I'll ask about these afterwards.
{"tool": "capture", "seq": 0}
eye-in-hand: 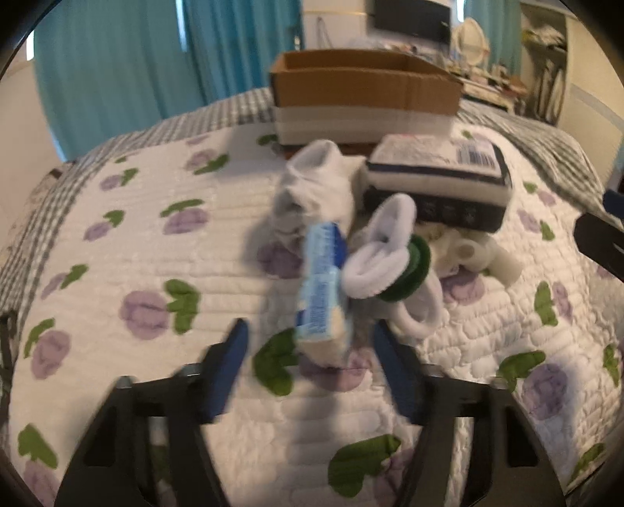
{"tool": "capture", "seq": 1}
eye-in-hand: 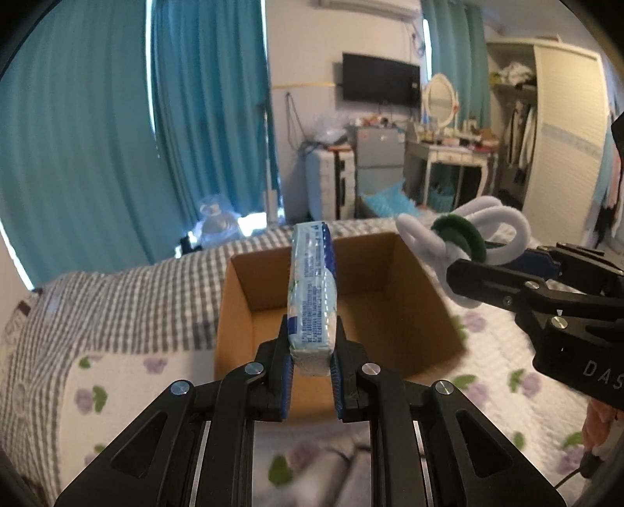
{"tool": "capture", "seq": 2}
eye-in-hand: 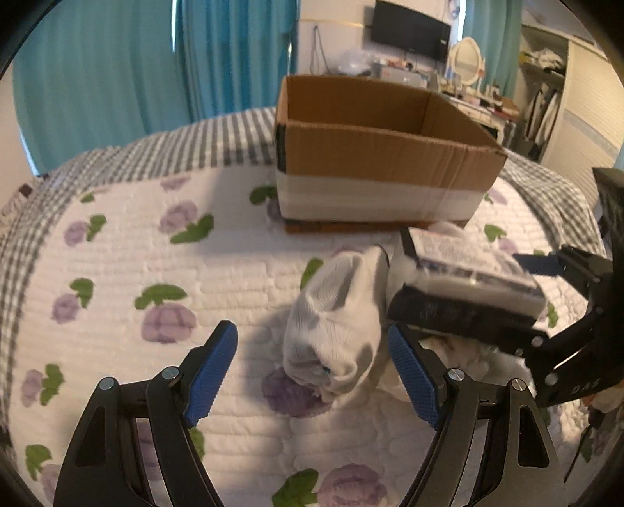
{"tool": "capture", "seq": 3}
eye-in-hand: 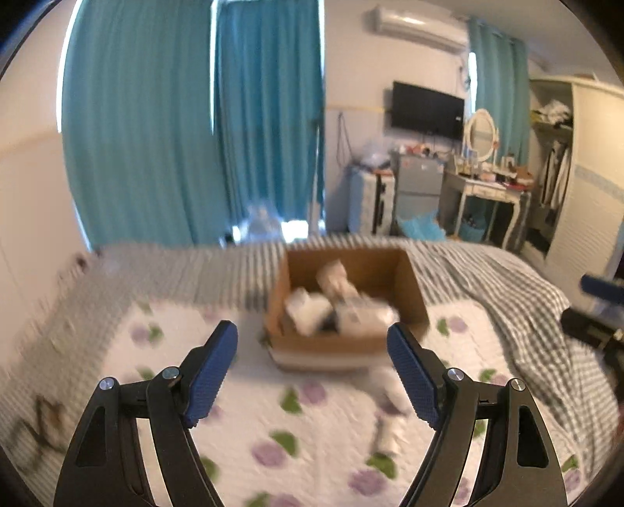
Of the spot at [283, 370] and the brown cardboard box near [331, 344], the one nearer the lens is the brown cardboard box near [331, 344].
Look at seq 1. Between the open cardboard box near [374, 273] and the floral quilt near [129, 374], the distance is thirty-nine centimetres.
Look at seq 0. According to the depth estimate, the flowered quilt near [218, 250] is nineteen centimetres from the camera.
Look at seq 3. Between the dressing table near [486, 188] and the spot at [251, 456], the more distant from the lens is the dressing table near [486, 188].
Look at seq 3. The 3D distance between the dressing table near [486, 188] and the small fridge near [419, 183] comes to sixty-six centimetres.
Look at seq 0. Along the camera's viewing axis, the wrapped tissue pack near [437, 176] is fourteen centimetres out.
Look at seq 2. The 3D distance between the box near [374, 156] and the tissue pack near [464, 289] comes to eleven centimetres.
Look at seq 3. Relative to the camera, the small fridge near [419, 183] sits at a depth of one hundred sixty-one centimetres.
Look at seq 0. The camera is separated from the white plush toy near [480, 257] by fourteen centimetres.
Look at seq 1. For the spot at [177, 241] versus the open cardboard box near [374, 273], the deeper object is the spot at [177, 241].
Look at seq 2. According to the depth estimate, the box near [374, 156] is sixteen centimetres from the camera.
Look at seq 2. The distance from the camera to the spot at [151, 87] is ninety-one centimetres.
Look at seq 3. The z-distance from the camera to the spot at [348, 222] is two hundred twenty centimetres.
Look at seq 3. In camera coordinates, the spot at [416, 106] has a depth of one hundred fifty-five centimetres.
